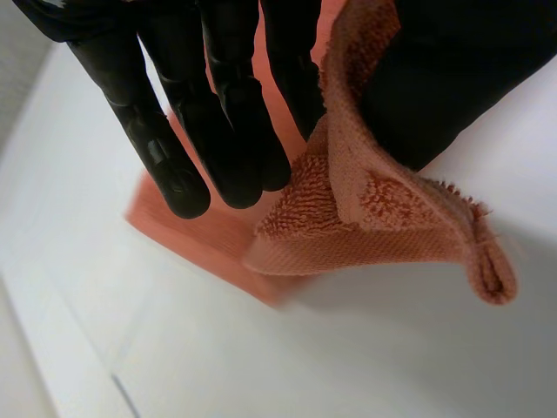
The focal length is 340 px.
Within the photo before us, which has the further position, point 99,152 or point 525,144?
point 99,152

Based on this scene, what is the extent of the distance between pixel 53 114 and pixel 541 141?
1.908 ft

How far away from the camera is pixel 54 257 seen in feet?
1.24

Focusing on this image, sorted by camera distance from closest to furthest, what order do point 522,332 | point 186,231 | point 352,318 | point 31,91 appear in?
point 522,332, point 352,318, point 186,231, point 31,91

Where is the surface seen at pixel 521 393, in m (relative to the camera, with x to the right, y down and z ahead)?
(0.094, 0.070, 0.131)

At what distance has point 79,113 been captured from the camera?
0.44m

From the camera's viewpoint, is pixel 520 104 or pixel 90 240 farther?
pixel 90 240

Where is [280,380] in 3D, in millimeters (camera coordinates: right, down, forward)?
(1, 94, 188)

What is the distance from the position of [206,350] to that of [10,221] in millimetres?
444

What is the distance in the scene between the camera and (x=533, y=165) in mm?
144

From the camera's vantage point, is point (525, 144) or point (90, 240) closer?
point (525, 144)

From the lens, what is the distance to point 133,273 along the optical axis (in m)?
0.29

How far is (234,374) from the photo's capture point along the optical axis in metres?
0.21

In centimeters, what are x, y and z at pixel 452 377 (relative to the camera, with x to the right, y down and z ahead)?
(7.4, 7.1, 14.5)

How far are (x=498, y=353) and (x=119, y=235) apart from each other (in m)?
0.30

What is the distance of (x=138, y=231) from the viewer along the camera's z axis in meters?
0.30

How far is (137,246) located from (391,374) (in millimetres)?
228

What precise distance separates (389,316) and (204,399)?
0.13m

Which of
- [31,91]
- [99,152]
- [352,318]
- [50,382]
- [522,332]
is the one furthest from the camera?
[31,91]

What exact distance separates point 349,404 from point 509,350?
2.97 inches

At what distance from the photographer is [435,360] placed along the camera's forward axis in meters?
0.15

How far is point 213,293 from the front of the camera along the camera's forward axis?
0.23 metres

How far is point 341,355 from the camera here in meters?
0.17
